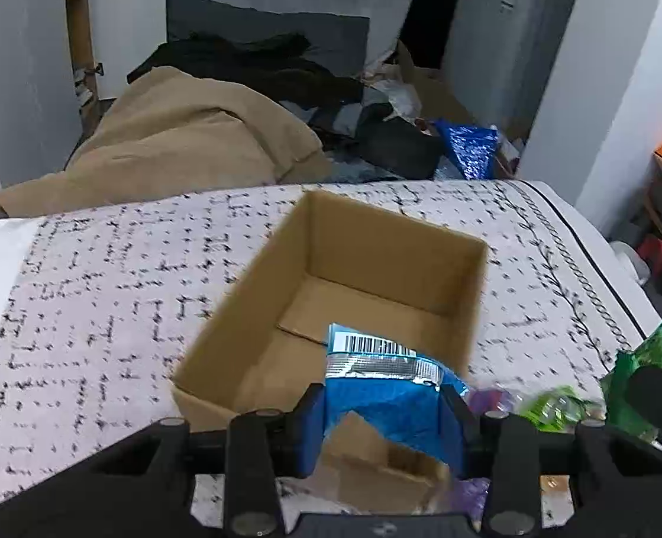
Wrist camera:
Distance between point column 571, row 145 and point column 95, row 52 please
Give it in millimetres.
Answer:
Looks like 1703 millimetres.
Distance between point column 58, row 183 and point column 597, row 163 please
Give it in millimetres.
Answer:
Looks like 986 millimetres.
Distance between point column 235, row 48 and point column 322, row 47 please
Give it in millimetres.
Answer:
Looks like 401 millimetres.
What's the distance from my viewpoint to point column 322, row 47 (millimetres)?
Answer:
Depth: 1660 millimetres.
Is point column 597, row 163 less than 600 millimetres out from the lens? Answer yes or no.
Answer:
No.
